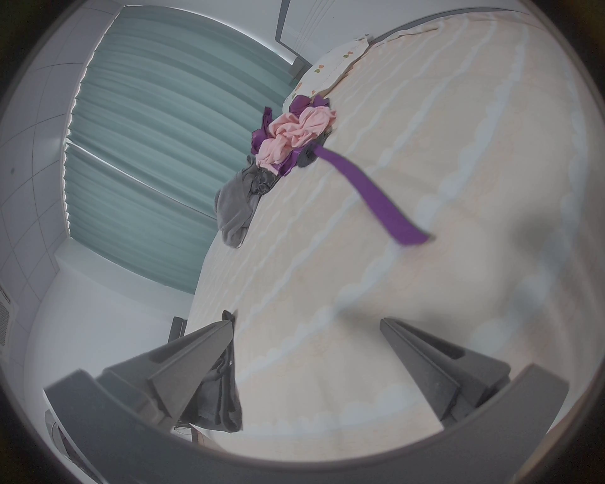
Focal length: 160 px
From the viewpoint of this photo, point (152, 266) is 190.1 cm away.
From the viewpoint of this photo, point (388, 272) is 10.0 cm away.
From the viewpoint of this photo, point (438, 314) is 6.6 cm away.
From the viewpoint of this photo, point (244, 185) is 48.3 cm away.
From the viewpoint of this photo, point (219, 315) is 37.3 cm away.
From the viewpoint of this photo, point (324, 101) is 35.8 cm away.
